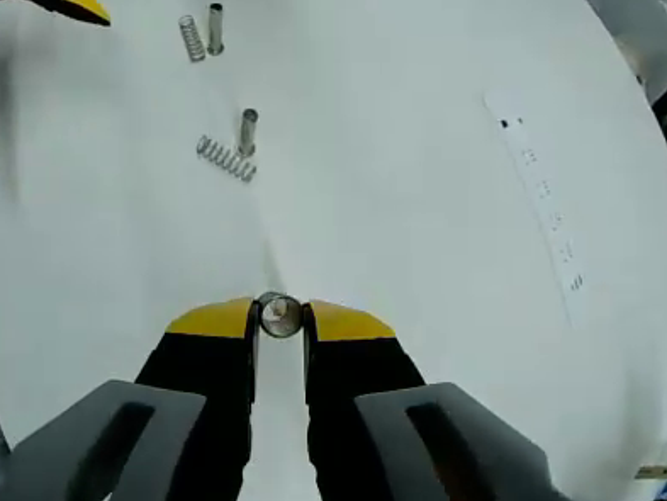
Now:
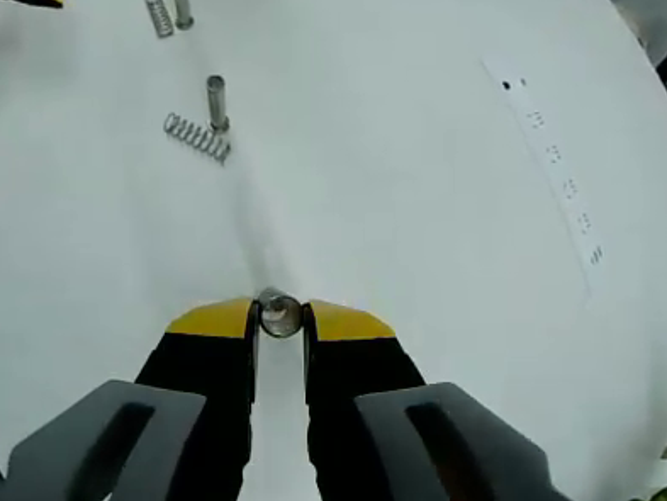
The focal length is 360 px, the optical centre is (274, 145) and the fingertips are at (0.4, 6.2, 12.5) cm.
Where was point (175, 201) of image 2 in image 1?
[202, 216]
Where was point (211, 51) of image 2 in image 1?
[238, 76]
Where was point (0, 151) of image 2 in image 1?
[33, 159]
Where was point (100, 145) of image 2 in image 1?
[134, 160]
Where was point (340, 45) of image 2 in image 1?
[356, 77]
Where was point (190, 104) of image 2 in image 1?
[219, 127]
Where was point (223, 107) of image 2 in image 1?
[251, 135]
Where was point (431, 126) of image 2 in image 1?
[433, 159]
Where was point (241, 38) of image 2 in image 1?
[266, 62]
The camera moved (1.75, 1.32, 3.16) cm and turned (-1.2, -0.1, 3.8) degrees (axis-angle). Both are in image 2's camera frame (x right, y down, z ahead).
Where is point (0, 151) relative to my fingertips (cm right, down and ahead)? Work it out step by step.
In image 1: (33, 159)
Lens distortion: too large to triangulate
Depth by eye ~ 23.8 cm
Right of the camera ~ -23.0 cm
Down from the camera ~ 0.5 cm
Offset = (right, down, depth) - fingertips = (-23.0, 0.5, 23.8) - (0.4, 6.2, 12.5) = (-23.4, -5.7, 11.3) cm
Between the fingers? no
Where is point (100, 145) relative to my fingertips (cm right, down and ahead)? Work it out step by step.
In image 1: (134, 160)
Lens distortion: too large to triangulate
Depth by eye ~ 25.2 cm
Right of the camera ~ -13.3 cm
Down from the camera ~ 0.0 cm
Offset = (right, down, depth) - fingertips = (-13.3, 0.0, 25.2) - (0.4, 6.2, 12.5) = (-13.7, -6.2, 12.7) cm
Between the fingers? no
